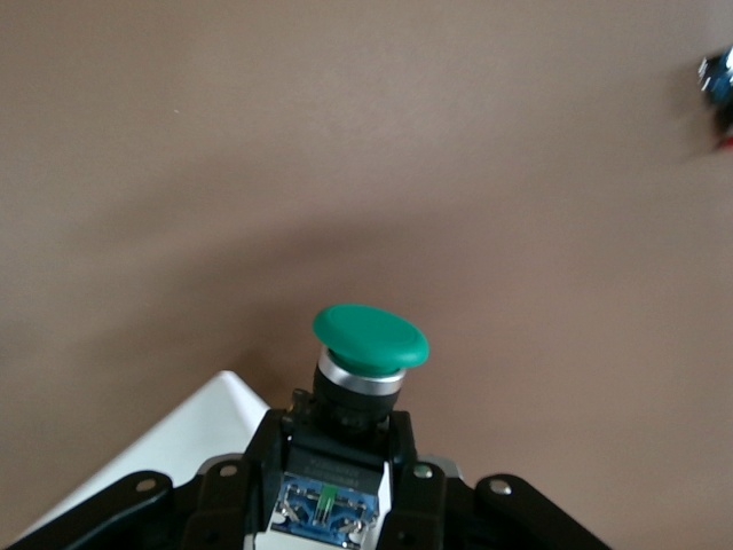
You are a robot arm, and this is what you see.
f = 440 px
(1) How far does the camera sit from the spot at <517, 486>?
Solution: 107 mm
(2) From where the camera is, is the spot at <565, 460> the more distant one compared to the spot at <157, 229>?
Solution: yes
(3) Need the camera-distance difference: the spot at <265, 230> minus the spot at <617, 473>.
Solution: -77 mm
